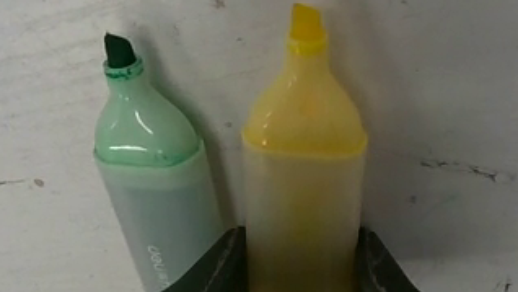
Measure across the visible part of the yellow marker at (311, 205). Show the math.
Actual size ≈ 2.3 cm
Edges: (246, 205), (359, 205)
Size in the image = 359 − 246 = 113 px
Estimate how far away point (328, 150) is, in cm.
11.6
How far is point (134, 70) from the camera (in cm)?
12.2
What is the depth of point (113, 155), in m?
0.128
